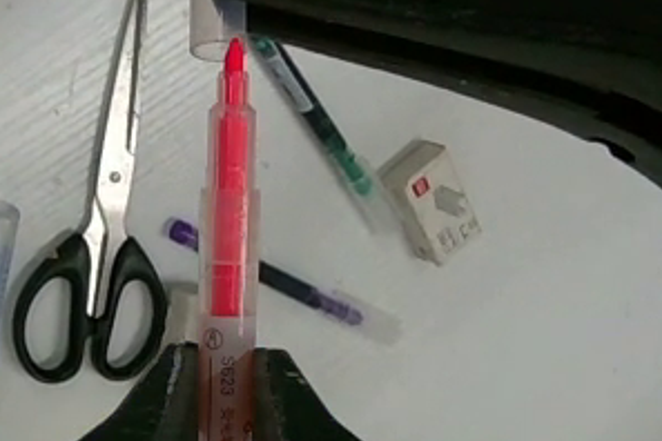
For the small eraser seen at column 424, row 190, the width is 1.4 in.
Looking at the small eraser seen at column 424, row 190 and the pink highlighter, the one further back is the small eraser.
